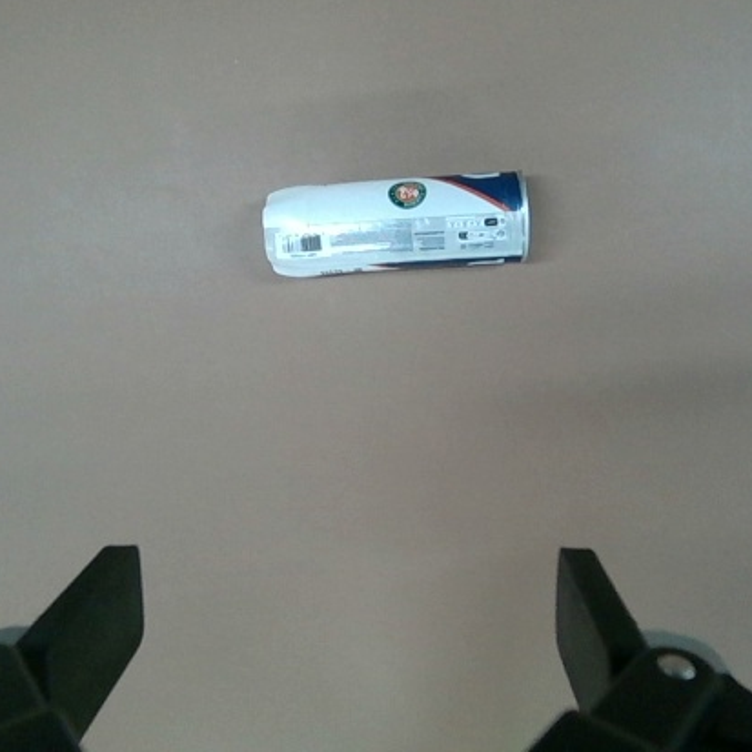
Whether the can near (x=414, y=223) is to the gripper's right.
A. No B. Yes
B
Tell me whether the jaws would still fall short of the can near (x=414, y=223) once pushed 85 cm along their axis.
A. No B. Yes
A
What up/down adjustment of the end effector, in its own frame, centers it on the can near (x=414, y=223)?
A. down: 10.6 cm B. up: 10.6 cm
B
